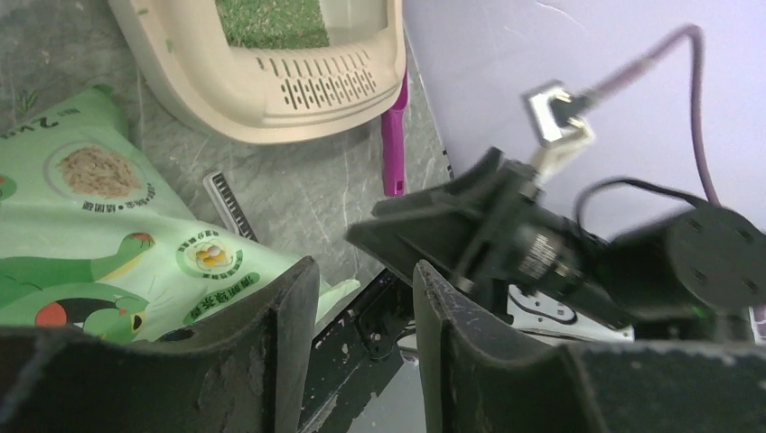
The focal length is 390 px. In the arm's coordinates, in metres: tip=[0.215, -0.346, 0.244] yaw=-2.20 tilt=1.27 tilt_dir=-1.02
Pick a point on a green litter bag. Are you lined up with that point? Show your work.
Green litter bag: pixel (120, 270)
Where the gripper would land if lowered vertically: (188, 273)
Offset right in the image ≈ -0.037 m
Offset up in the image ≈ 0.000 m
Image right, in the arm's axes = (cos(yaw), sin(yaw)) = (cos(-2.20), sin(-2.20)) = (-0.589, -0.808)
Image up, in the arm's axes = (-sin(yaw), cos(yaw)) = (0.808, -0.589)
Move = offset right × image right + offset up × image up = -0.037 × (-0.589, -0.808) + 0.000 × (0.808, -0.589) = (0.022, 0.030) m
New position = tip + move = (0.215, -0.346) + (0.022, 0.030) = (0.237, -0.316) m
Length of the move = √(0.022² + 0.030²) = 0.037 m
Lined up (within 0.02 m)? 0.037 ≥ 0.02, so no
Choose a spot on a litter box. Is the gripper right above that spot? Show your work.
Litter box: pixel (269, 96)
Where the gripper would land if lowered vertically: (188, 273)
Offset right in the image ≈ 0.041 m
Offset up in the image ≈ 0.132 m
Image right, in the arm's axes = (cos(yaw), sin(yaw)) = (cos(-2.20), sin(-2.20)) = (-0.589, -0.808)
Image up, in the arm's axes = (-sin(yaw), cos(yaw)) = (0.808, -0.589)
Move = offset right × image right + offset up × image up = 0.041 × (-0.589, -0.808) + 0.132 × (0.808, -0.589) = (0.083, -0.111) m
New position = tip + move = (0.215, -0.346) + (0.083, -0.111) = (0.298, -0.457) m
Length of the move = √(0.083² + (-0.111)²) = 0.139 m
Lined up (within 0.02 m)? 0.139 ≥ 0.02, so no
